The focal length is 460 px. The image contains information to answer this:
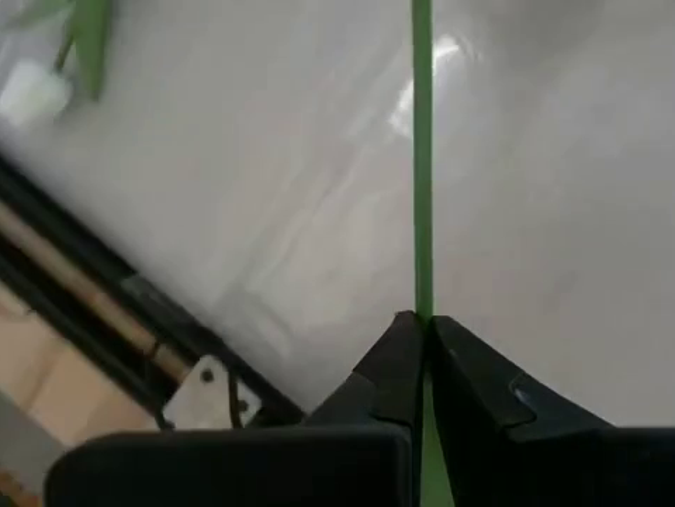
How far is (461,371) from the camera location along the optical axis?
0.074 m

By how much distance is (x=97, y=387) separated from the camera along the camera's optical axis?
0.367m

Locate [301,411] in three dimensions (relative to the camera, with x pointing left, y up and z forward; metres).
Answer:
(0.025, -0.113, 0.328)

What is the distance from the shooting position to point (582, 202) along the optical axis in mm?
250

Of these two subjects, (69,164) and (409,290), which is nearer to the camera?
(409,290)

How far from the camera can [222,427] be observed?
0.325 metres

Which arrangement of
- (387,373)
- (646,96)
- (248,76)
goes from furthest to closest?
(248,76) → (646,96) → (387,373)

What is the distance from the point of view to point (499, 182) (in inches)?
10.31

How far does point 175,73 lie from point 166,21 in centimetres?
3.2

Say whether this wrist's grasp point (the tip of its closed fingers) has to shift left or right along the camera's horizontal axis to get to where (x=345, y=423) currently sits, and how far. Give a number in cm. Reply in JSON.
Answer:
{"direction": "left", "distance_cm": 2.0}

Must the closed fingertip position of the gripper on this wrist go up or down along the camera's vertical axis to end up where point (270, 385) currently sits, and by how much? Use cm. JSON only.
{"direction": "down", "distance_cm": 7.4}

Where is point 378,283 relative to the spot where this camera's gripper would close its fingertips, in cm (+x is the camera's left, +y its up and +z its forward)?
(-0.6, 0.0, 18.8)

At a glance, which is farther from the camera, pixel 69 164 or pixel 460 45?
pixel 69 164

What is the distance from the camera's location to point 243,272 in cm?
32.2

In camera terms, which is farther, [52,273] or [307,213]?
[52,273]

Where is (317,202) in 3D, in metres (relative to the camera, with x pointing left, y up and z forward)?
(0.012, 0.033, 0.297)

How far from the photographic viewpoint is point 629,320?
25.5cm

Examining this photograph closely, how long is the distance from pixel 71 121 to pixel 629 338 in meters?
0.396

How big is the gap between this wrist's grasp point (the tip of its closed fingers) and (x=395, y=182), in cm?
18.4

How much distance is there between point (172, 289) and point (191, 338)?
0.127 feet

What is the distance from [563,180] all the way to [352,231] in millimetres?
131

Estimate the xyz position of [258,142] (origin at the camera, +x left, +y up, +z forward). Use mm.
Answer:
(50, 71, 300)

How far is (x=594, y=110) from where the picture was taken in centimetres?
24.0

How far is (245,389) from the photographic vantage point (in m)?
0.321

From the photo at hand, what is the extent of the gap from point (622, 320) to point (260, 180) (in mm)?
242

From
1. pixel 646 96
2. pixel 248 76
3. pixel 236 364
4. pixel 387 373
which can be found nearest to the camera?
pixel 387 373

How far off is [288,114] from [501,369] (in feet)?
0.817
